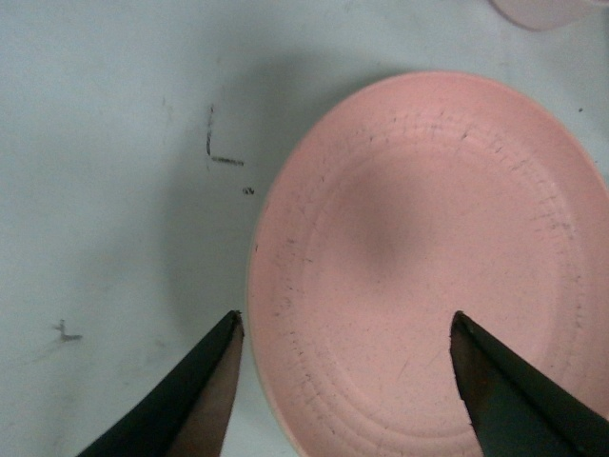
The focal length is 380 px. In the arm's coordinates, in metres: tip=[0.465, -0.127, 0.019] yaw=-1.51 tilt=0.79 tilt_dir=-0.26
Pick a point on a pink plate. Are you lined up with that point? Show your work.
Pink plate: pixel (428, 267)
Where the gripper would land, going straight down: (275, 313)
Gap right in the image ≈ 0.090 m
Gap up in the image ≈ 0.027 m
Image right, in the arm's axes = (cos(yaw), sin(yaw)) = (cos(-1.51), sin(-1.51)) = (0.061, -0.998)
Image up, in the arm's axes = (-sin(yaw), cos(yaw)) = (0.998, 0.061)
Move = gap right * image right + gap up * image up = 0.090 * (0.061, -0.998) + 0.027 * (0.998, 0.061) = (0.032, -0.088) m
Goal = tip + move = (0.465, -0.127) + (0.032, -0.088) = (0.497, -0.215) m
Length of the move = sqrt(0.032^2 + (-0.088)^2) = 0.094 m
Lined up (within 0.02 m)? 0.094 >= 0.02, so no
